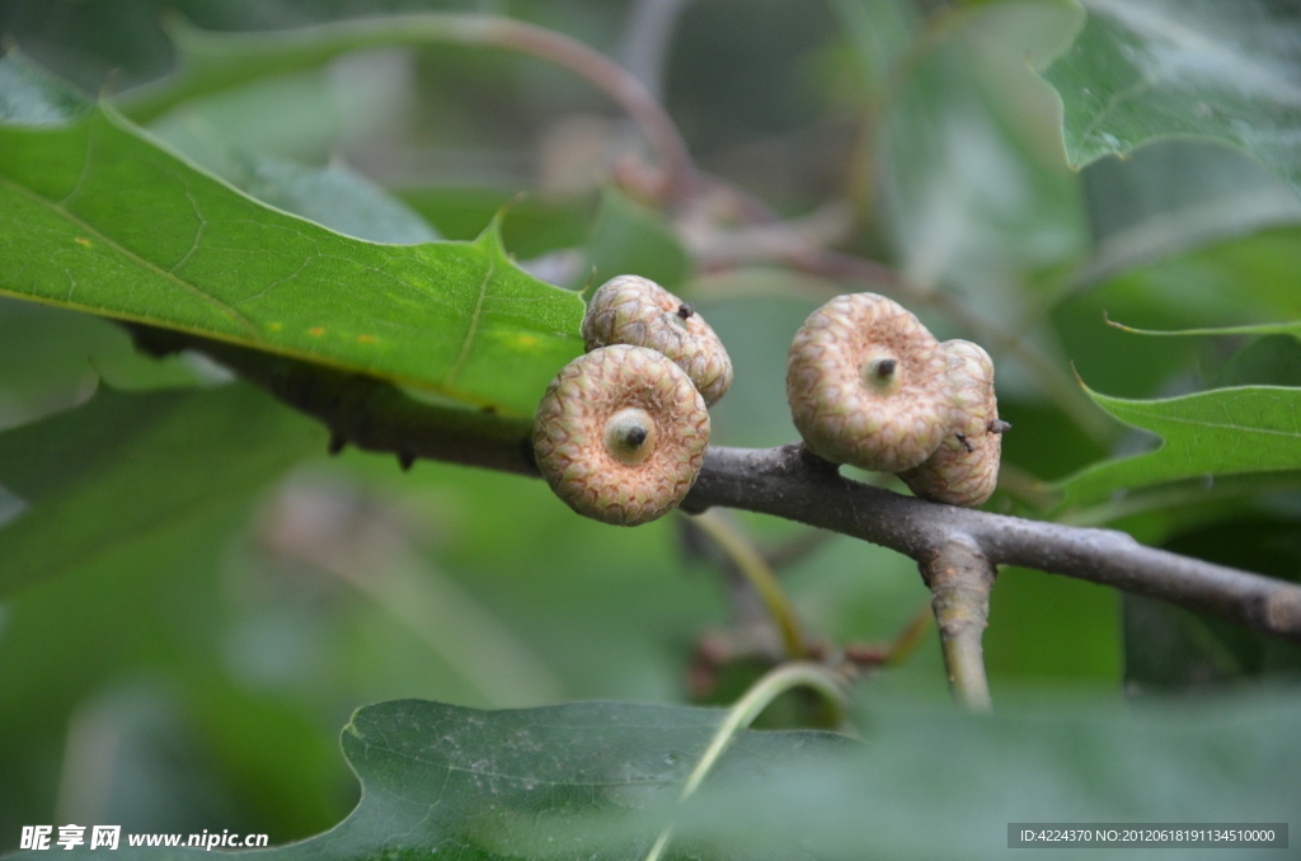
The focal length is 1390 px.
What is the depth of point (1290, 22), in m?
0.132
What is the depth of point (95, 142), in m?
0.091
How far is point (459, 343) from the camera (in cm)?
10.9
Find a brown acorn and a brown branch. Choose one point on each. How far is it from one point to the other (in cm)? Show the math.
Brown acorn: pixel (620, 434), depth ≈ 9.6 cm
Brown branch: pixel (962, 615), depth ≈ 9.5 cm
Gap across the image ≈ 2.6 cm
Depth gap = 9.6 − 9.5 = 0.1 cm
Straight-line distance = √(gap across the image² + depth gap²) = √(2.6² + 0.1²) = 2.6 cm
